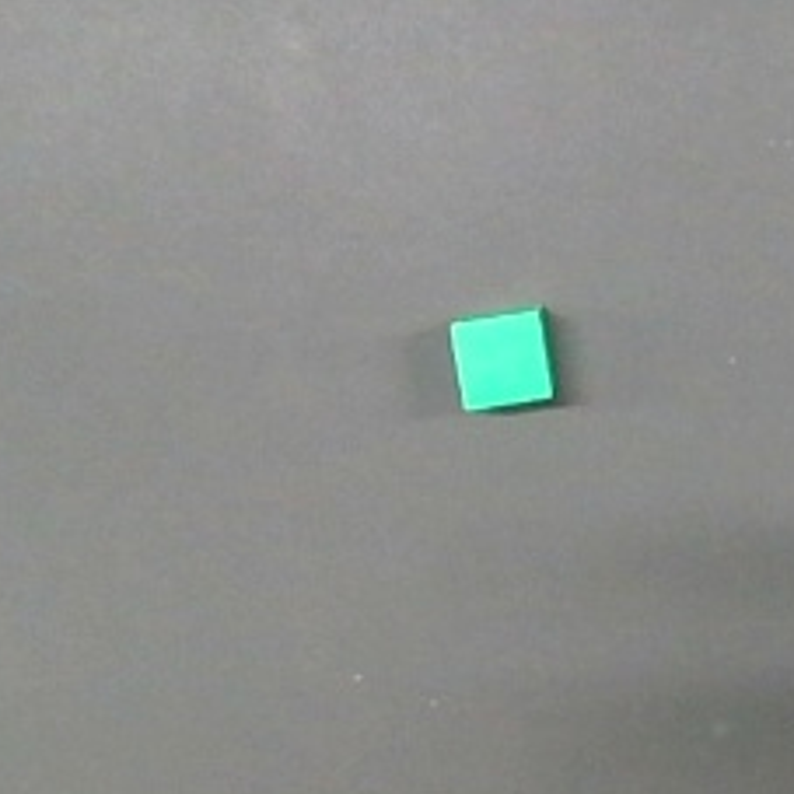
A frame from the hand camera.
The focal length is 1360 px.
[INFO] viewer distance to the green cube (mm): 535
[INFO] the green cube_width (mm): 37
